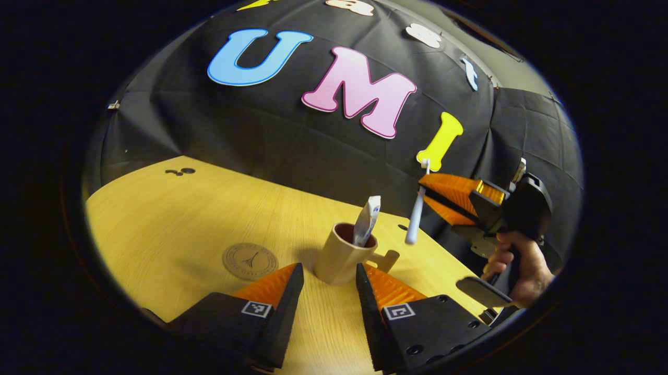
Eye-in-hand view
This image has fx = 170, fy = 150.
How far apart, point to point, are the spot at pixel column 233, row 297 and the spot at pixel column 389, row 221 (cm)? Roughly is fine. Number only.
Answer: 66
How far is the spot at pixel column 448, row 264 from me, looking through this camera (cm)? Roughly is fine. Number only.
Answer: 42
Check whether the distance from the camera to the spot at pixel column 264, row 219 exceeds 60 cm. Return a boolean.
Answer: False
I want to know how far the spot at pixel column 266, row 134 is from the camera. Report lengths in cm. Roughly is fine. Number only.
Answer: 48
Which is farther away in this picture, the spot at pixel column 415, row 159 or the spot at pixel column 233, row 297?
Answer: spot at pixel column 415, row 159
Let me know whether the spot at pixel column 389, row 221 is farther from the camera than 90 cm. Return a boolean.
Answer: False
